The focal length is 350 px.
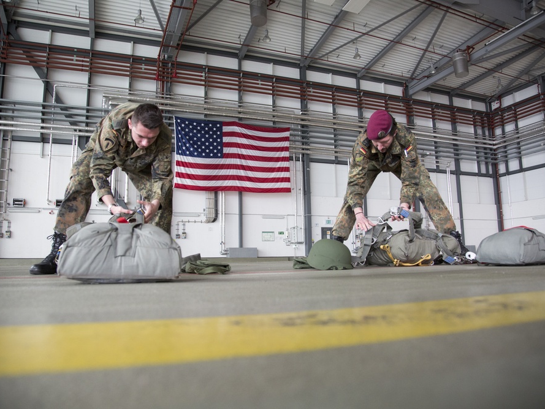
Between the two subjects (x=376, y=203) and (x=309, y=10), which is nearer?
(x=309, y=10)

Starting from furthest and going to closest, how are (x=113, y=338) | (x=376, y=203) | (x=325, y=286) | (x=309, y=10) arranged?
(x=376, y=203) > (x=309, y=10) > (x=325, y=286) > (x=113, y=338)

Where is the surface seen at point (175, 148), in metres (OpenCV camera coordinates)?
(-2.18, -1.27, 7.79)

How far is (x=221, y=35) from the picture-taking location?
8.67 m

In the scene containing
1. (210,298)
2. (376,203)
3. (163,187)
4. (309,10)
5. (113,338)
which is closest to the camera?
(113,338)

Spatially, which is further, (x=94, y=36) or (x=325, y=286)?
(x=94, y=36)

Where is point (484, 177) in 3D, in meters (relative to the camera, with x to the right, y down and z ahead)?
(7.05, -0.90, 11.65)

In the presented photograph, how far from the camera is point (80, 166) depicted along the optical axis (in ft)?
9.10

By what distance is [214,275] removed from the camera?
2.28 meters

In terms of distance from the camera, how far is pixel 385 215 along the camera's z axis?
2.98 meters

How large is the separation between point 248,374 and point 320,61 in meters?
10.5

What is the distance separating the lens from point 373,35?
8.94 meters

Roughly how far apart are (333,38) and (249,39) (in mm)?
2197

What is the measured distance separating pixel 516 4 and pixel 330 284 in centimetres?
910

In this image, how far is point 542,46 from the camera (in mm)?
9314

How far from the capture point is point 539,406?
1.01 ft

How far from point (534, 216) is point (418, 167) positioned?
391 inches

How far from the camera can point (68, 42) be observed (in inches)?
318

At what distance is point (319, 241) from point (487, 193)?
1104cm

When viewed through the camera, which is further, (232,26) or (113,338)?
(232,26)

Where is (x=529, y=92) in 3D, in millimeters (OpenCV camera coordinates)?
(8348, -3617, 11341)

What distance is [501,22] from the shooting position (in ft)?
28.4

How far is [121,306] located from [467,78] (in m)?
13.0
